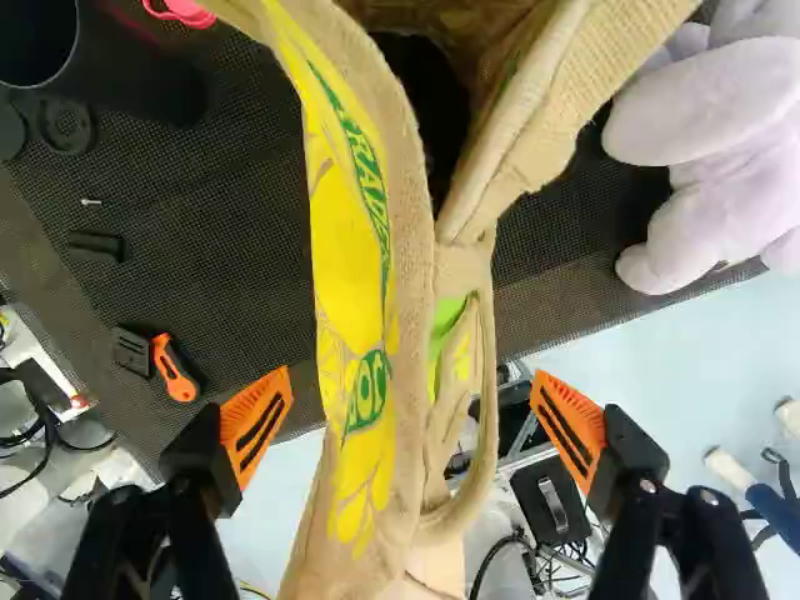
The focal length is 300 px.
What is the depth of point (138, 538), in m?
0.099
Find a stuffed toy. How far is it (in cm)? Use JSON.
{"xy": [709, 111], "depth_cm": 23.4}
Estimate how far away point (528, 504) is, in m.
0.683
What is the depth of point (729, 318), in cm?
113.2
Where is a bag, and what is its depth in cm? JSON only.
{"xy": [376, 544], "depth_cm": 17.5}
